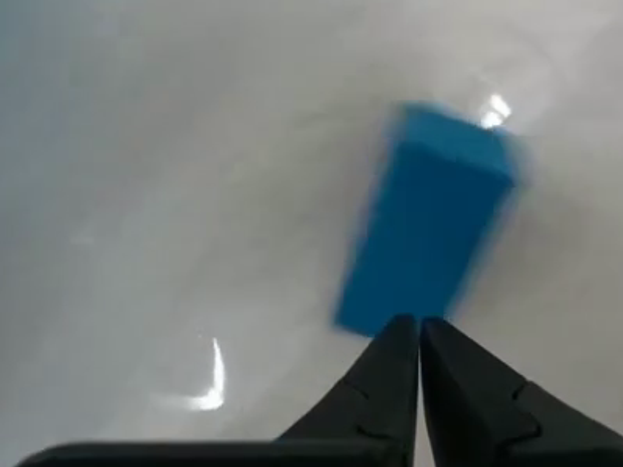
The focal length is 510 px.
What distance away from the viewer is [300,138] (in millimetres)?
146

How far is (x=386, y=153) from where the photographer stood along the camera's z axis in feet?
0.475

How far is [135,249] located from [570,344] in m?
0.138

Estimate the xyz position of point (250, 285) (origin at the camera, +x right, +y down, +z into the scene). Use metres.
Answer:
(-0.018, 0.016, 0.156)

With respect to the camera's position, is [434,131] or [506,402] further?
[434,131]

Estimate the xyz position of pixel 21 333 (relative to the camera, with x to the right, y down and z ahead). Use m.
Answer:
(-0.089, 0.031, 0.165)

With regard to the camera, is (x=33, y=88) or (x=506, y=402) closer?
(x=506, y=402)

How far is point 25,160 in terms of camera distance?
0.504 ft

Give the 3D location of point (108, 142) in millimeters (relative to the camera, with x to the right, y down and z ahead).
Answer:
(-57, -25, 151)

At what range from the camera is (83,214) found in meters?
0.156

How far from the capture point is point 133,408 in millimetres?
168

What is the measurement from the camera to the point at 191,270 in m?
0.157

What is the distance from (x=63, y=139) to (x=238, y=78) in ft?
0.172

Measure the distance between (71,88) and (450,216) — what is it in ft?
0.358

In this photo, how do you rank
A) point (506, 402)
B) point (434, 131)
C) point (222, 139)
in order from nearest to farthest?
point (506, 402), point (434, 131), point (222, 139)

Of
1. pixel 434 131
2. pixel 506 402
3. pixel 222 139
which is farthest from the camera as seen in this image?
pixel 222 139

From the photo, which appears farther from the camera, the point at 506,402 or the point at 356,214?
the point at 356,214

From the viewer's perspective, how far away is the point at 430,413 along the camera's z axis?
0.294ft

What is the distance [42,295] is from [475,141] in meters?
0.135

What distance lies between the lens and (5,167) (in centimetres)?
15.5

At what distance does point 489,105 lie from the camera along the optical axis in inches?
5.50

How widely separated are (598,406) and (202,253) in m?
0.137

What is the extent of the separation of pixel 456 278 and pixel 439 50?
0.063 meters
